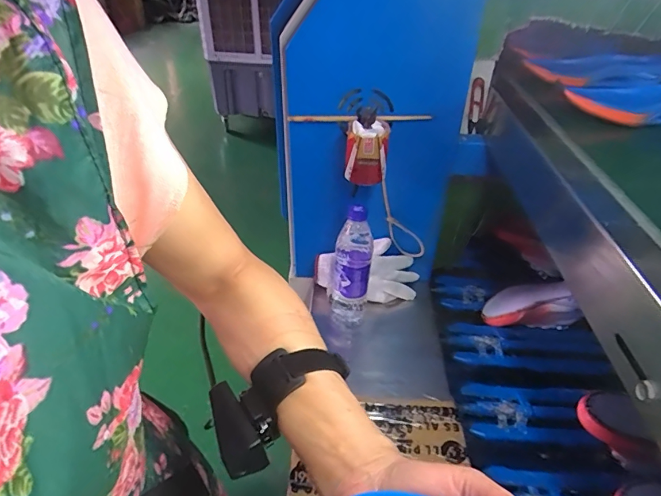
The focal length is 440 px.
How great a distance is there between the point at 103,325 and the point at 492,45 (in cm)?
66.2

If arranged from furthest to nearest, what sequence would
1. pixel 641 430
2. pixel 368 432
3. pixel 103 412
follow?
pixel 641 430 > pixel 368 432 > pixel 103 412

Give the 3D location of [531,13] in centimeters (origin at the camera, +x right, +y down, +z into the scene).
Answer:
(29.0, -33.9, 64.2)

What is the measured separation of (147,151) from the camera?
0.25 metres

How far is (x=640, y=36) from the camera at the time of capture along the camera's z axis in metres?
0.69

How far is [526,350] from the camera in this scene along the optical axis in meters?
0.81

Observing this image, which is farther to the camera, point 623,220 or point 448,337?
point 448,337

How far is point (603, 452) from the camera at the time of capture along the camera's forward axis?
65.0 cm

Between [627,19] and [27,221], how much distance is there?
79.9 cm

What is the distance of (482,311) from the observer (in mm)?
864

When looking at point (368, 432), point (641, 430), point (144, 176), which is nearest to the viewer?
point (144, 176)

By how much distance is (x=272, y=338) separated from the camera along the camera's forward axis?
349 millimetres

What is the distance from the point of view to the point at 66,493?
18.2cm

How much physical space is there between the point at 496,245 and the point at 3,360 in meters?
0.94

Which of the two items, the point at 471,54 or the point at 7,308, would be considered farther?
the point at 471,54

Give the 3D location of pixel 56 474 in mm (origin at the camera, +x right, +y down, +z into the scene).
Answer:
(-110, 90, 177)

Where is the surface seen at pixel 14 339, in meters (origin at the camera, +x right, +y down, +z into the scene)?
(-0.118, 0.034, 0.166)

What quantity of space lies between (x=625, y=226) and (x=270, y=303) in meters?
0.32

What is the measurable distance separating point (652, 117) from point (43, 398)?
2.336ft

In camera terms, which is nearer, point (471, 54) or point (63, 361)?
point (63, 361)

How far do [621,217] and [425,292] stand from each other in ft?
1.64

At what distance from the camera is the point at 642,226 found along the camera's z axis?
1.296 feet

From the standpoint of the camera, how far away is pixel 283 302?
0.37 m
